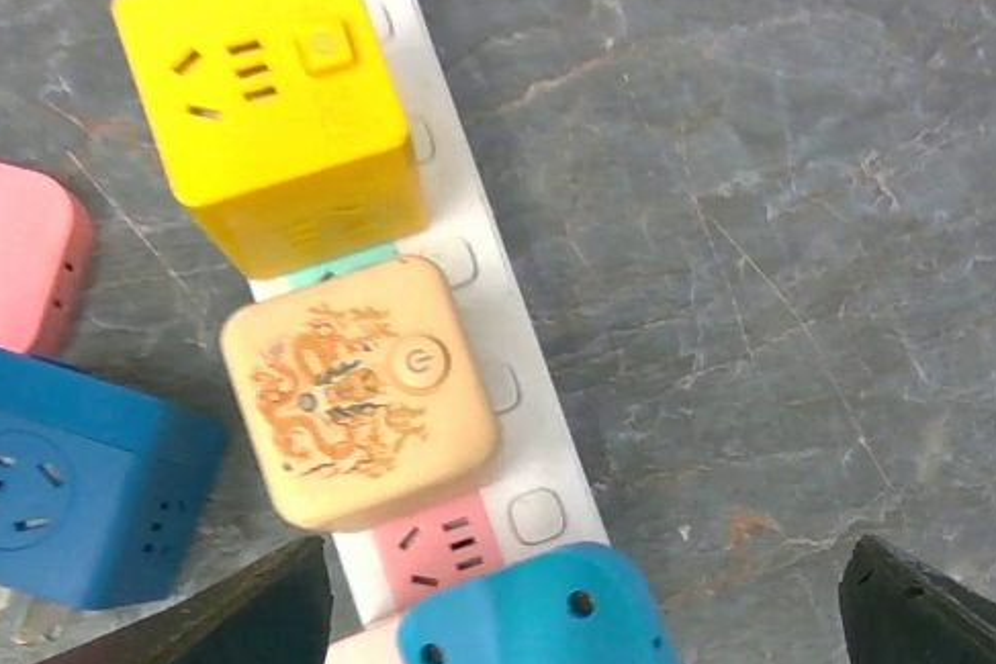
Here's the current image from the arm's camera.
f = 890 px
| gripper-closest of the white power strip @ 542,511 and the slim blue plastic plug @ 536,646 | slim blue plastic plug |
